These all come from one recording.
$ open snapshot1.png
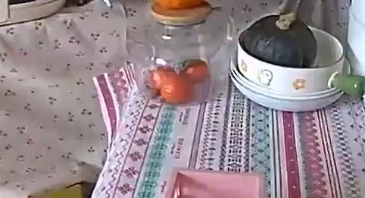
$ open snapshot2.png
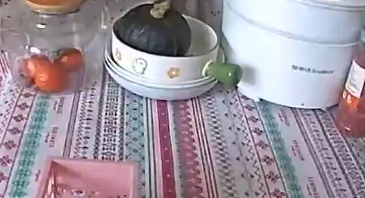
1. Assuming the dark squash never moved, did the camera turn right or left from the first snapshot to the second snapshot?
right
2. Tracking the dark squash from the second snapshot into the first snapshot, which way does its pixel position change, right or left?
right
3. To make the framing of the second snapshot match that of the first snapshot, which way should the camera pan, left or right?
left
